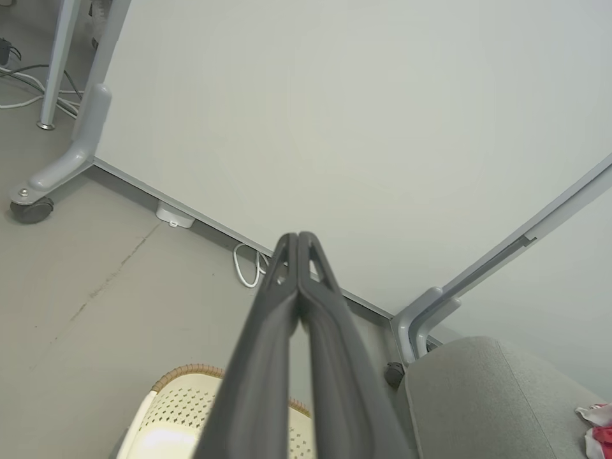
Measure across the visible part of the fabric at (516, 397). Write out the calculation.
Physical span ~ 39.4 cm
Opposite edges: (407, 397), (598, 397)
Span in the image = 598 - 407 = 191 px
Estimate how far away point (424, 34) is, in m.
0.560
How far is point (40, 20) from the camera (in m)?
1.199
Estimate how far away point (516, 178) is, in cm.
70.4
